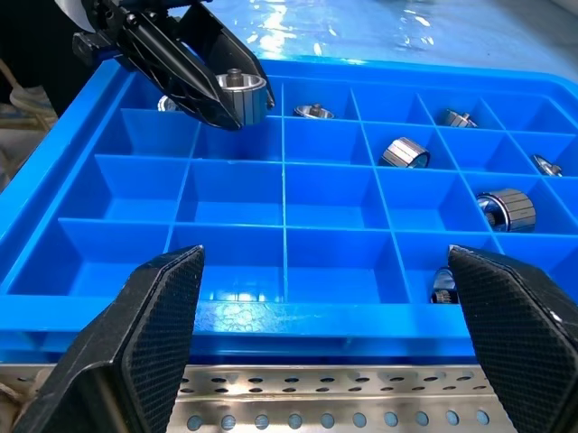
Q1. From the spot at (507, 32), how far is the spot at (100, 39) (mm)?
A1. About 581 mm, straight-line.

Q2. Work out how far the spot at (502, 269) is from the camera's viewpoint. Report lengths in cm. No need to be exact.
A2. Close to 8 cm.

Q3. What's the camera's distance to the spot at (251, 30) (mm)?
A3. Somewhere near 458 mm.

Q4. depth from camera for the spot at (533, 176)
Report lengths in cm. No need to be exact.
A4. Roughly 22 cm.

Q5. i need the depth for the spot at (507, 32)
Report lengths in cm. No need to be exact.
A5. 52 cm, roughly.

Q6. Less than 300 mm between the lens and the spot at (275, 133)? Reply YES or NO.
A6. YES.

